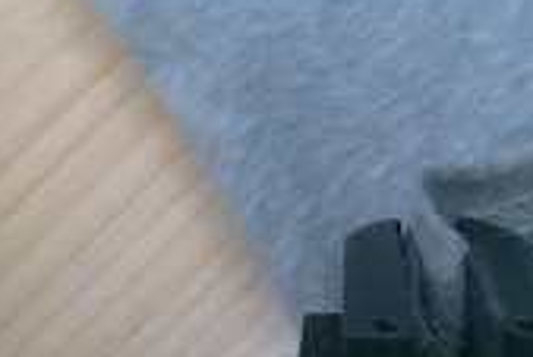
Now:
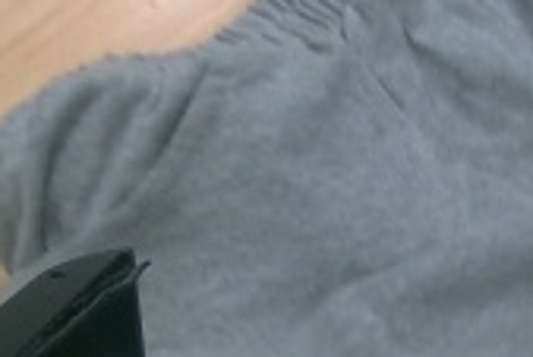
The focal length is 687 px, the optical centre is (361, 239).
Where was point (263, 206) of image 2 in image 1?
out of view
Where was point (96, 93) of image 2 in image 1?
out of view
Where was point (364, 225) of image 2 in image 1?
out of view
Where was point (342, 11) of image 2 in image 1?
out of view
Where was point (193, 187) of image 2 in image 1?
out of view
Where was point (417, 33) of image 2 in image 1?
out of view
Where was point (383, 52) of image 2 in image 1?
out of view
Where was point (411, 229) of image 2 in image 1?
out of view
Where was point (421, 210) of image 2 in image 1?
out of view
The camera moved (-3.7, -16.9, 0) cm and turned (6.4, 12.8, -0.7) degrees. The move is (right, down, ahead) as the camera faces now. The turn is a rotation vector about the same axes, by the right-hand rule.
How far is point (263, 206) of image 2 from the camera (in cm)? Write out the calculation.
Match in image 1: out of view, so can't triangulate
Depth ~ 19.2 cm
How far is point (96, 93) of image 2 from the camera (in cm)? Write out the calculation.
Match in image 1: out of view, so can't triangulate
Depth ~ 18.5 cm
